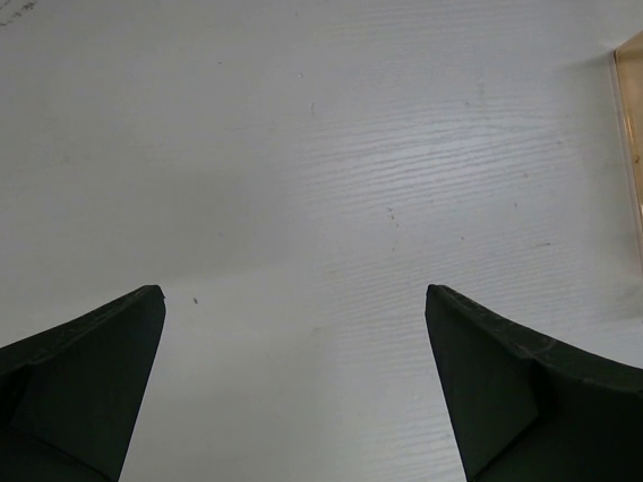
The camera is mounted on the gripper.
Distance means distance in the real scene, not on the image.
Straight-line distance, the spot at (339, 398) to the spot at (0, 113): 253 millimetres.
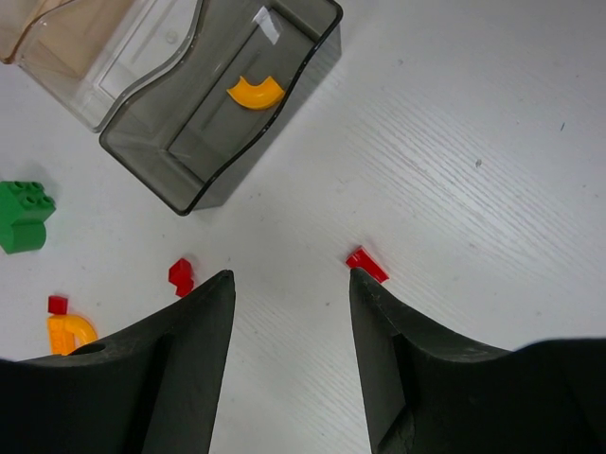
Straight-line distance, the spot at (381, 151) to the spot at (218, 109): 133 millimetres.
